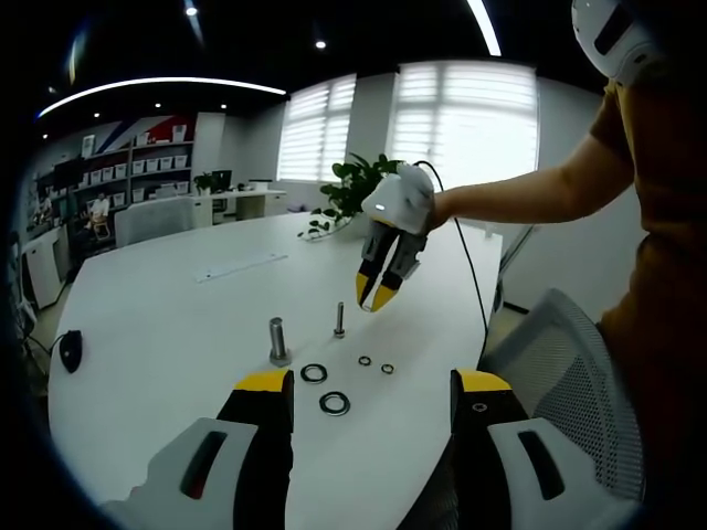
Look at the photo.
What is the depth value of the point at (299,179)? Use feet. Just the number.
11.9

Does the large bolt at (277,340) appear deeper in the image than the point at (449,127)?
No

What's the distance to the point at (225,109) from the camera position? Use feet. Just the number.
11.6

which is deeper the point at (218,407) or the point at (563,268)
point at (563,268)

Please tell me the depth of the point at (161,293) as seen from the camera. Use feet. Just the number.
1.2

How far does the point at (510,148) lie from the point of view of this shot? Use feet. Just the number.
5.6

